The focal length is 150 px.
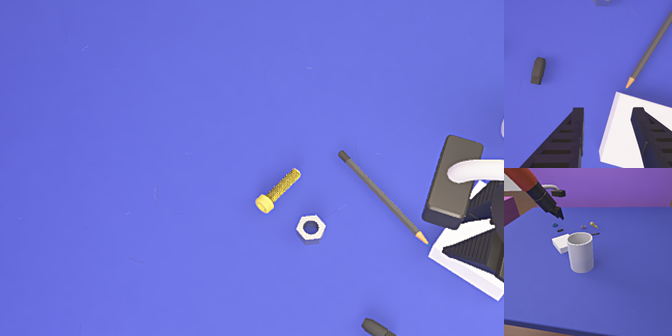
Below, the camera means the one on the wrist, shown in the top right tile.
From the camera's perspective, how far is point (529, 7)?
180 millimetres

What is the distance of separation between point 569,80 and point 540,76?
33mm

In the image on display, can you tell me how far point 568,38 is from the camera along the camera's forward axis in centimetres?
18.0

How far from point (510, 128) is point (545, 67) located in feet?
0.277

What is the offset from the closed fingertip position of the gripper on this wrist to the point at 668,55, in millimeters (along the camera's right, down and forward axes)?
(88, -53, 96)

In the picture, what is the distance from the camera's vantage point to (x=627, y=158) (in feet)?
0.506

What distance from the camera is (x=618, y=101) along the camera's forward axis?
15.4 centimetres

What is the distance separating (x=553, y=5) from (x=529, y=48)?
0.197 feet

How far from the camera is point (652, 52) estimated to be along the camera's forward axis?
180 millimetres

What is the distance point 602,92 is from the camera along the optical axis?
0.591 feet

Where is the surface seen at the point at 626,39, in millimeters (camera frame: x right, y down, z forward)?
(47, -55, 180)

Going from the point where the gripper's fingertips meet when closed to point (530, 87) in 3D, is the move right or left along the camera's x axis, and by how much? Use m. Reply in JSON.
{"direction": "left", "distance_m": 0.080}

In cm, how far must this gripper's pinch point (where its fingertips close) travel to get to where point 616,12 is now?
14.4

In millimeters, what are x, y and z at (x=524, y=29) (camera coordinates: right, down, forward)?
(-77, -65, 180)

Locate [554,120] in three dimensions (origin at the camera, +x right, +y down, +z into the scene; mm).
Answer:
(-41, 45, 181)

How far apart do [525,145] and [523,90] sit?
0.067m

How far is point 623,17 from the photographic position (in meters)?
0.180

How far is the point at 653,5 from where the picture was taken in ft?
0.589

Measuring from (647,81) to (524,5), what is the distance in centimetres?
17.7

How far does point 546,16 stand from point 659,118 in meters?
0.176

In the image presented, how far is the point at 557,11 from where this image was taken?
0.180 meters
